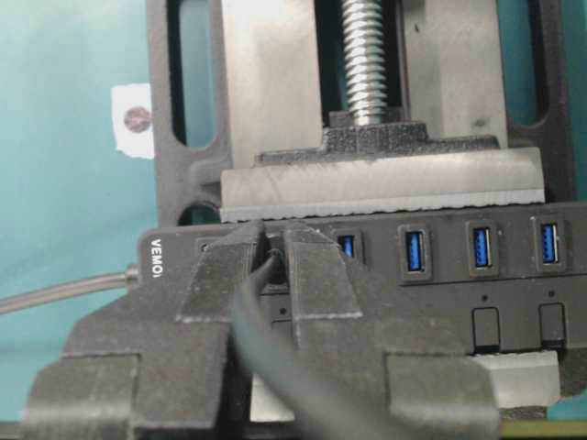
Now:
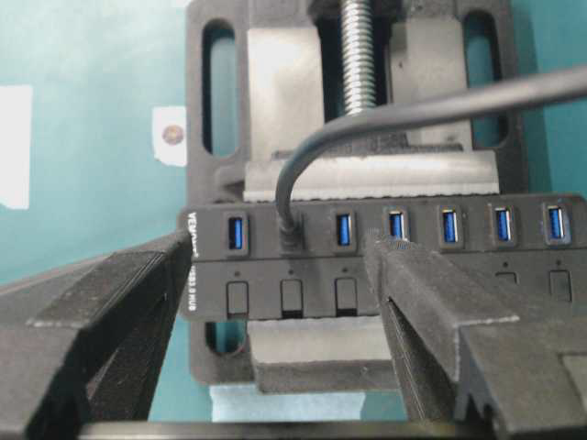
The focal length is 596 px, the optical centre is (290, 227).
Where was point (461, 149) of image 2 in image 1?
[497, 145]
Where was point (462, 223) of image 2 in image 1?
[498, 242]
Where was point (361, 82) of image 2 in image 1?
[367, 58]
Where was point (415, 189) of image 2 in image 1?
[437, 200]
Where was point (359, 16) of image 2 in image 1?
out of view
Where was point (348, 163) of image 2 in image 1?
[351, 168]
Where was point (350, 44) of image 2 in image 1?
[353, 6]
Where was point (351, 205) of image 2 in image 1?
[357, 223]
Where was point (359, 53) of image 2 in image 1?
[365, 18]
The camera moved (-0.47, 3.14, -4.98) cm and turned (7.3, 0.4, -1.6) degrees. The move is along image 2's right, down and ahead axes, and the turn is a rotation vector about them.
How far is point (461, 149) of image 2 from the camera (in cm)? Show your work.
Same point in image 1: (497, 145)
Lens distortion: small
Corrected for the turn = (497, 145) rotated by (-7.3, -0.4, 1.6) degrees = (492, 227)
Disparity in y = 227 - 149 = 78 px
Pixels from centre = 227 - 227 = 0 px
Depth = (focal length * move down - pixels from centre * move ahead) / disparity = (596 * 3.14 - 0 * (-4.98)) / 78 = (1871.44 - 0) / 78 = 1871.44 / 78 = 24.0 cm
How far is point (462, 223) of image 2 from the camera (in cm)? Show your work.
Same point in image 1: (498, 242)
Lens distortion: small
Corrected for the turn = (498, 242) rotated by (-7.3, -0.4, 1.6) degrees = (494, 324)
Disparity in y = 324 - 223 = 101 px
Pixels from centre = 324 - 227 = 97 px
Depth = (focal length * move down - pixels from centre * move ahead) / disparity = (596 * 3.14 - 97 * (-4.98)) / 101 = (1871.44 - (-483.06)) / 101 = 2354.5 / 101 = 23.3 cm
